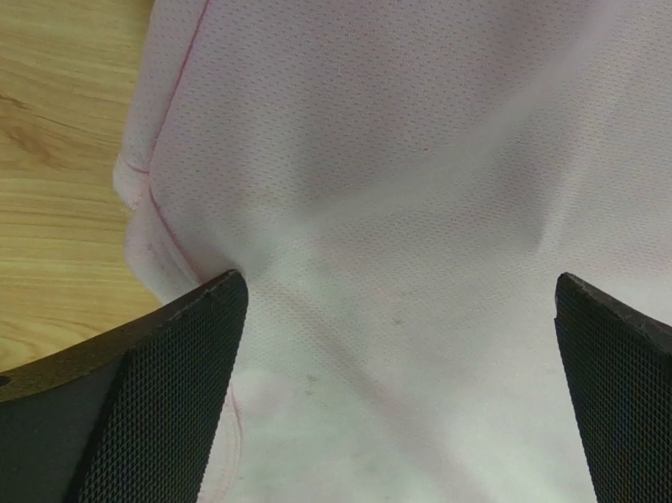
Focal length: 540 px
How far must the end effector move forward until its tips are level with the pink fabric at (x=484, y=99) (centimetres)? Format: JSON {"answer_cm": 2.3}
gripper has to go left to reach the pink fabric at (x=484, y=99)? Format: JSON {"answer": false}
